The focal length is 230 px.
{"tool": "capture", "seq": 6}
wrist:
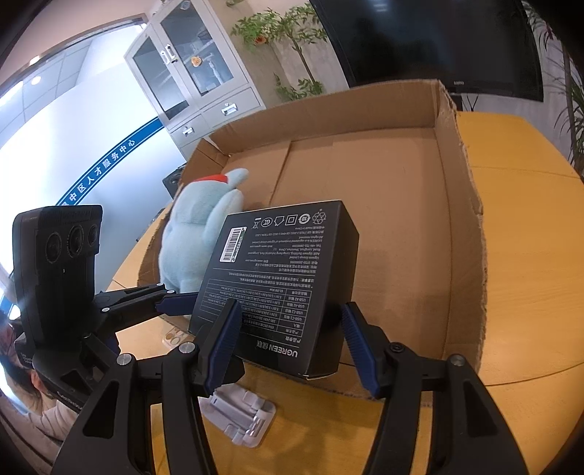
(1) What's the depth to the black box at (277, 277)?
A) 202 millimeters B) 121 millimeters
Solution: B) 121 millimeters
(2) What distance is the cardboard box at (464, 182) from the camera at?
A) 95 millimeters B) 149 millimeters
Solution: B) 149 millimeters
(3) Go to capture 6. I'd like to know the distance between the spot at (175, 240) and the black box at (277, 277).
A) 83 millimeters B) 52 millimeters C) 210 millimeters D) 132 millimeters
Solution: C) 210 millimeters
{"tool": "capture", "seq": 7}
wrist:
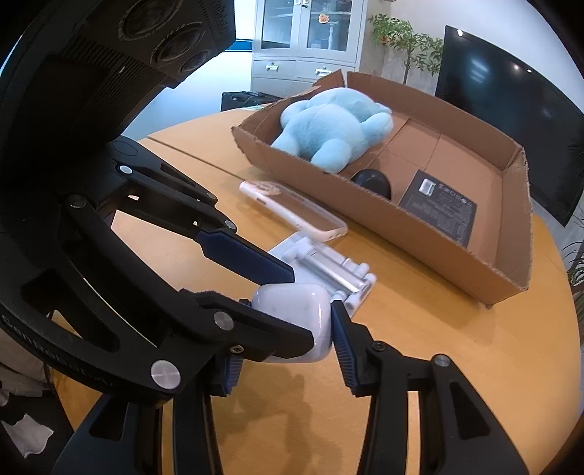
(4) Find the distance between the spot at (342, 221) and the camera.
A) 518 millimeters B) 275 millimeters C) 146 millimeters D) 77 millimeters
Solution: B) 275 millimeters
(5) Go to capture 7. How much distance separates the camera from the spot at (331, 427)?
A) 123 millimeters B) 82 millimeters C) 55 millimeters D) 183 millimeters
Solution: A) 123 millimeters
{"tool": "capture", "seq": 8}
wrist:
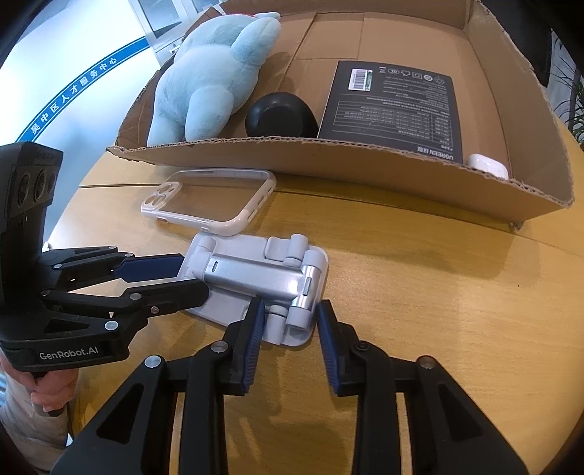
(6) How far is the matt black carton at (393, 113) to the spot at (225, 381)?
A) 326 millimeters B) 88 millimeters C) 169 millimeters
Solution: C) 169 millimeters
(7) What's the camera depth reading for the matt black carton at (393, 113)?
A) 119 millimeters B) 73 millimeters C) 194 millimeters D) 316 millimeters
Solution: A) 119 millimeters
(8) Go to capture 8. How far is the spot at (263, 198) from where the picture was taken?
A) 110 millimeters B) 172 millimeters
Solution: B) 172 millimeters
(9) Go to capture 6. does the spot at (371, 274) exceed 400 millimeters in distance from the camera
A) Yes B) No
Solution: B) No
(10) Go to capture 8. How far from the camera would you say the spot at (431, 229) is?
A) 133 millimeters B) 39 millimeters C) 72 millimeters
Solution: A) 133 millimeters
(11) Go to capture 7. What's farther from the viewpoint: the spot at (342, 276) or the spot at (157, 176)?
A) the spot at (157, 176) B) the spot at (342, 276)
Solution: B) the spot at (342, 276)
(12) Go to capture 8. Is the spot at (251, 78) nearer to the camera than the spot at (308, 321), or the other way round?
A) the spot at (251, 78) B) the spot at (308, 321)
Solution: B) the spot at (308, 321)
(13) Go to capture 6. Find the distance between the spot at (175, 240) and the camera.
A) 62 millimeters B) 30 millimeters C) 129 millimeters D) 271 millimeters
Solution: D) 271 millimeters
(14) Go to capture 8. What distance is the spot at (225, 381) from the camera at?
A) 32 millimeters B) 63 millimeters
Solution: B) 63 millimeters
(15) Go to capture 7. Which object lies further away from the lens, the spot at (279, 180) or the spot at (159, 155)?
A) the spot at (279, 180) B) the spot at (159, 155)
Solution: B) the spot at (159, 155)
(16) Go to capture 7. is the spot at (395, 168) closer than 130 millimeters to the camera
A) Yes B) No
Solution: B) No
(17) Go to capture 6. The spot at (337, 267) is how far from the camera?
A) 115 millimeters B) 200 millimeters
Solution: A) 115 millimeters
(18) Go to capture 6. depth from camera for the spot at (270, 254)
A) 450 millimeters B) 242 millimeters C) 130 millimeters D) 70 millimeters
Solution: C) 130 millimeters
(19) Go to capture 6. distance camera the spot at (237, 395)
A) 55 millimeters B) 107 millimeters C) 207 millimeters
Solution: C) 207 millimeters
